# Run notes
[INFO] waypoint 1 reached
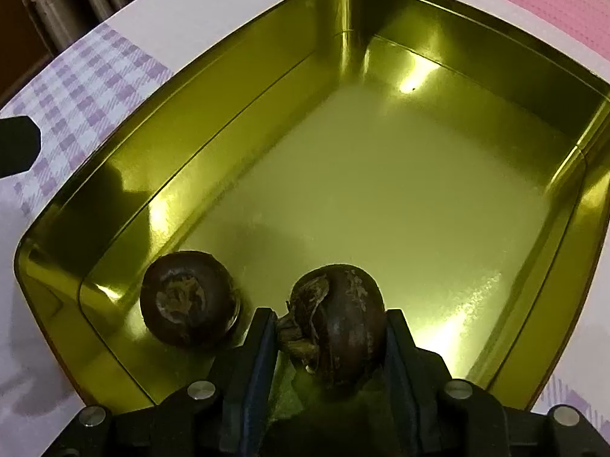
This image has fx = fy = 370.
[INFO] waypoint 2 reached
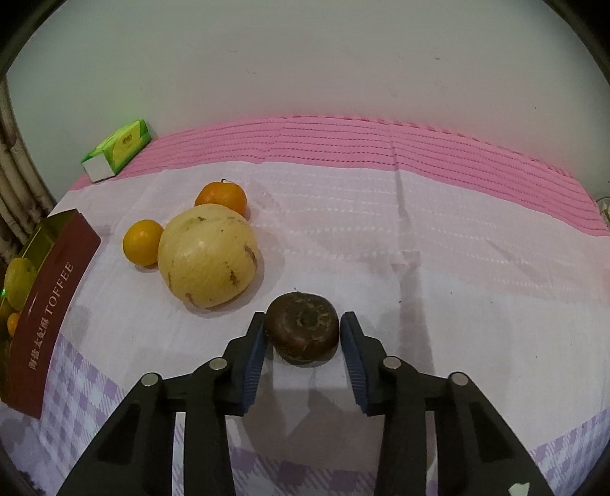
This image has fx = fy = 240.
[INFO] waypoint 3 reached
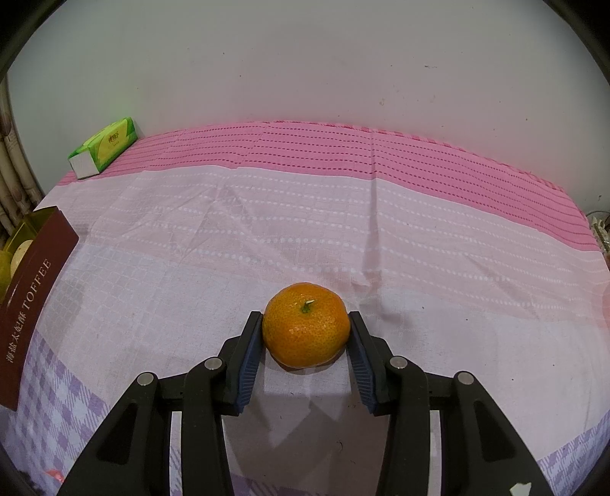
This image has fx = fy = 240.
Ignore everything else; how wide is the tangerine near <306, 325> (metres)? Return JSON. {"estimate_m": 0.039}
